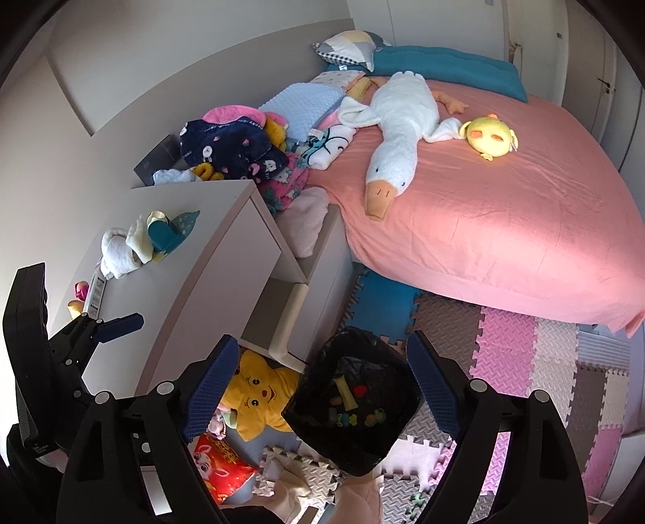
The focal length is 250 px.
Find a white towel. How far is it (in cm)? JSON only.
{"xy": [298, 222], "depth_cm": 66.3}
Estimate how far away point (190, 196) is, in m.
0.385
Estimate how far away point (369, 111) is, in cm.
78.9
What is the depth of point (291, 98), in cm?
80.9
